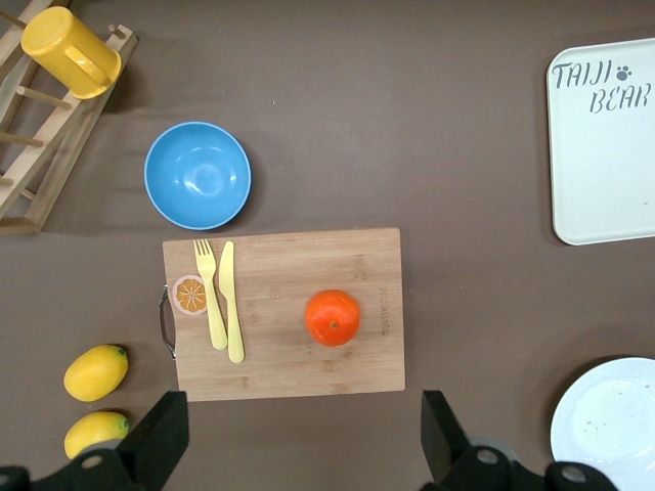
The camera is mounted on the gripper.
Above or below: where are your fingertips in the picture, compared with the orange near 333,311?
Below
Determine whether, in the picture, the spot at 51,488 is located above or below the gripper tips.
Below
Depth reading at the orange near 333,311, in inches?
Approximately 19.9 inches
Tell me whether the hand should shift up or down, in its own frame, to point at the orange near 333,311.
Down
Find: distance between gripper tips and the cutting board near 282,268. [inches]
Approximately 15.5 inches
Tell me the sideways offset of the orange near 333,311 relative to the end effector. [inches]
Right: 0.5 inches
